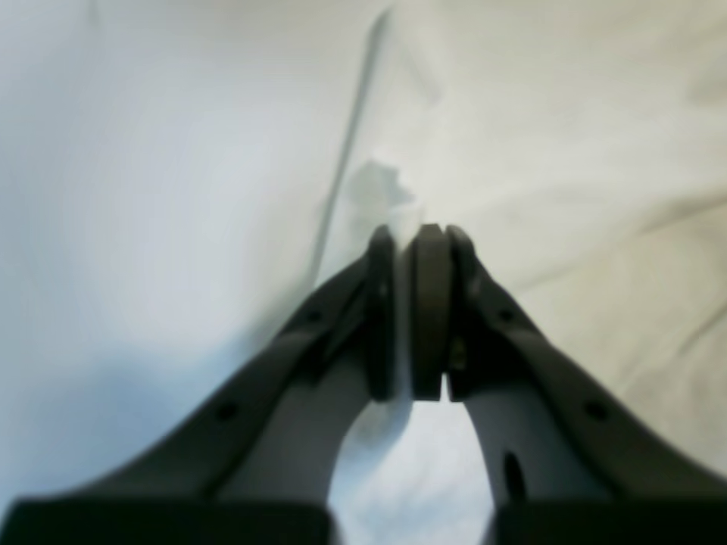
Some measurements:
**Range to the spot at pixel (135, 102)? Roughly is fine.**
about 15 centimetres

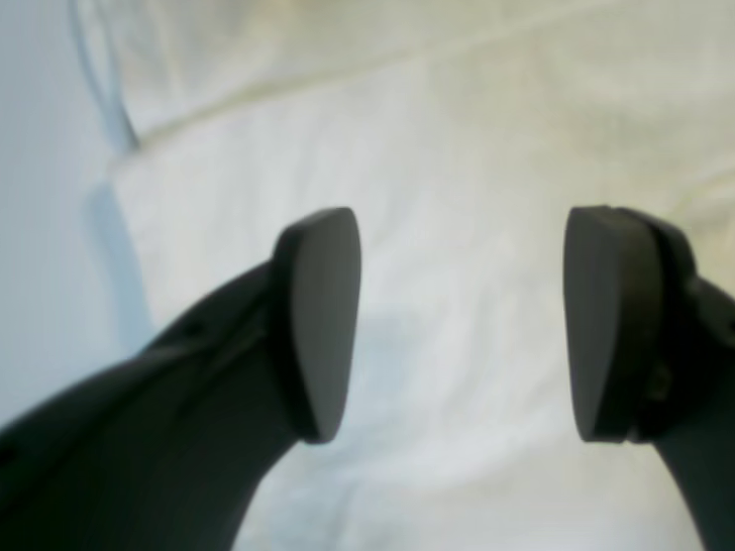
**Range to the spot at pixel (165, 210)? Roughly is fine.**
about 20 centimetres

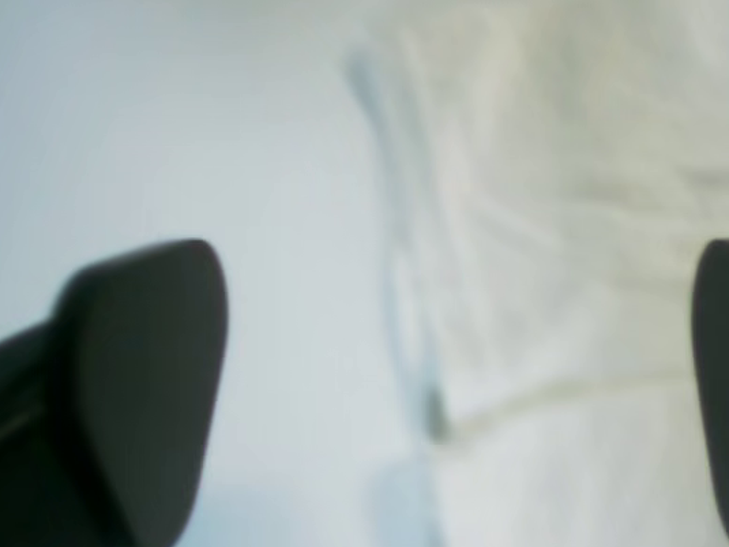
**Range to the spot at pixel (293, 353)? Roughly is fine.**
about 24 centimetres

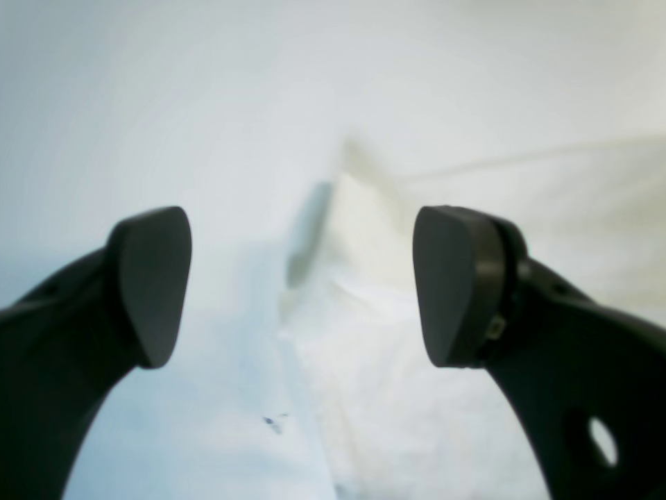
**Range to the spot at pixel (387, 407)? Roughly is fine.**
about 21 centimetres

